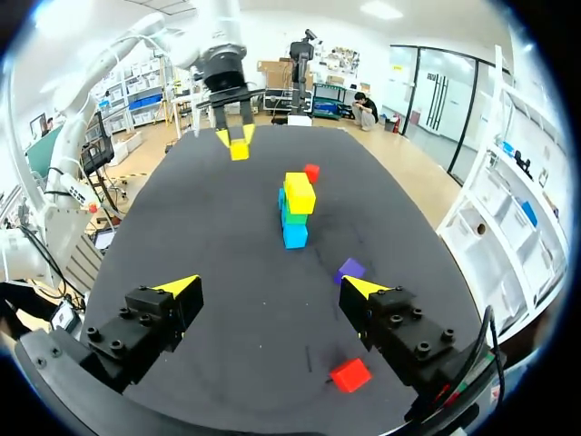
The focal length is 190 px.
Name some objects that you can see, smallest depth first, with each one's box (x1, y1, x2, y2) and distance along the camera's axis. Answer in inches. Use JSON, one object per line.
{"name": "purple cube", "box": [334, 258, 366, 284], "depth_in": 9.2}
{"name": "green block", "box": [283, 199, 308, 225], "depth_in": 10.8}
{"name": "blue block", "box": [283, 224, 308, 249], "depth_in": 10.9}
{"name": "red cube", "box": [303, 164, 320, 184], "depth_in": 16.2}
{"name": "cardboard box", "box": [327, 74, 344, 85], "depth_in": 142.5}

